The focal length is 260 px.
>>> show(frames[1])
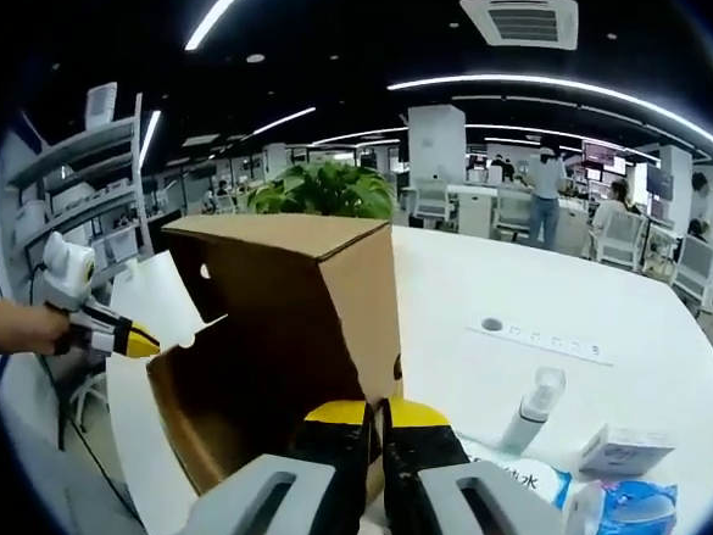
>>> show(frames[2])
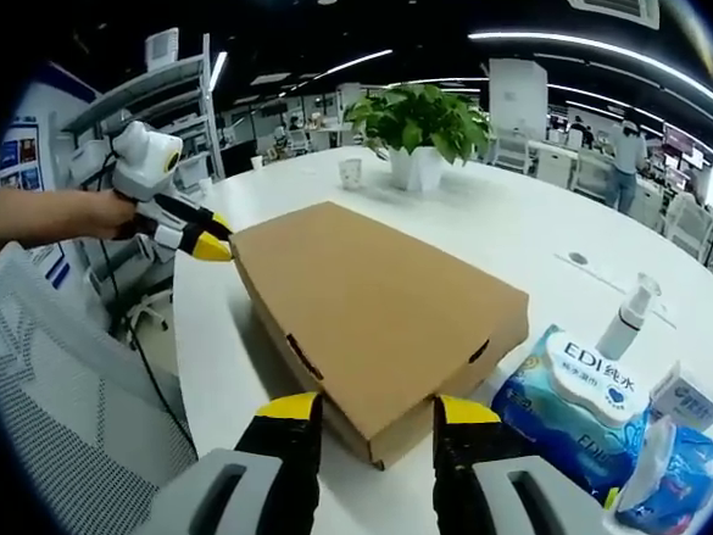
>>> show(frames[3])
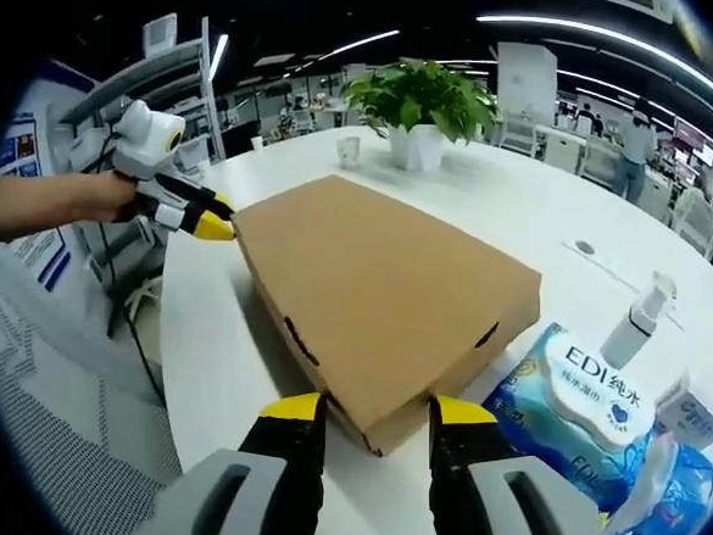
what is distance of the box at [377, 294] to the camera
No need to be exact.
0.15 meters
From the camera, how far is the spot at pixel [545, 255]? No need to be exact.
0.30 meters
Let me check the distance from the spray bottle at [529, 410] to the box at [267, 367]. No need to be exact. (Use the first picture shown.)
0.29 meters
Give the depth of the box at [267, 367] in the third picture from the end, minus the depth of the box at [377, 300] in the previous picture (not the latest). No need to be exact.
0.12 meters
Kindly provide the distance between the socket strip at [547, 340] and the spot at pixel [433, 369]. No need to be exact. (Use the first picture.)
0.22 meters
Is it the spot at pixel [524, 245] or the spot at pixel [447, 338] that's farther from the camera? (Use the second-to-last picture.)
the spot at pixel [524, 245]
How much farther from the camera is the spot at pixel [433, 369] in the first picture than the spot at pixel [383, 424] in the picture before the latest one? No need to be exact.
0.24 meters
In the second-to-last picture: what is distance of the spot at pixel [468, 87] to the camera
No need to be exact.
4.52 meters
